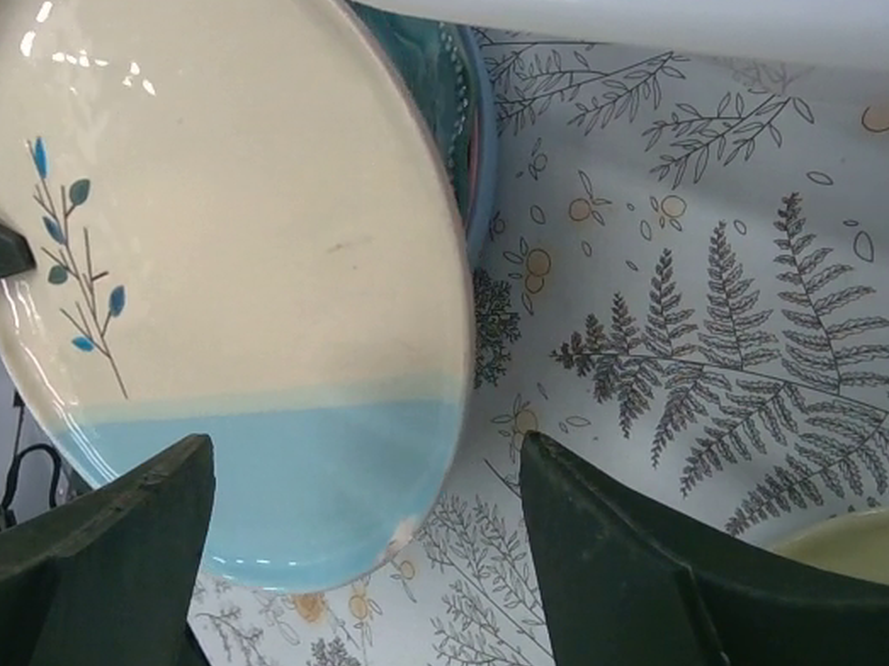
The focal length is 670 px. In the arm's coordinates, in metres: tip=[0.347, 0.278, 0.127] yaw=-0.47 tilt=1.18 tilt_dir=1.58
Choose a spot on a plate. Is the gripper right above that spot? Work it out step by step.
Plate: pixel (204, 146)
Spot straight below the gripper: (444, 445)
Offset right in the image ≈ -0.046 m
Offset up in the image ≈ 0.080 m
Image right, in the arm's axes = (cos(yaw), sin(yaw)) = (cos(-0.47), sin(-0.47)) = (0.892, -0.453)
Image up, in the arm's axes = (-sin(yaw), cos(yaw)) = (0.453, 0.892)
Move = offset right × image right + offset up × image up = -0.046 × (0.892, -0.453) + 0.080 × (0.453, 0.892) = (-0.005, 0.092) m
New position = tip + move = (0.347, 0.278) + (-0.005, 0.092) = (0.342, 0.370) m
Distance to move = √((-0.005)² + 0.092²) = 0.092 m
Lined up (within 0.02 m)? 0.092 ≥ 0.02, so no
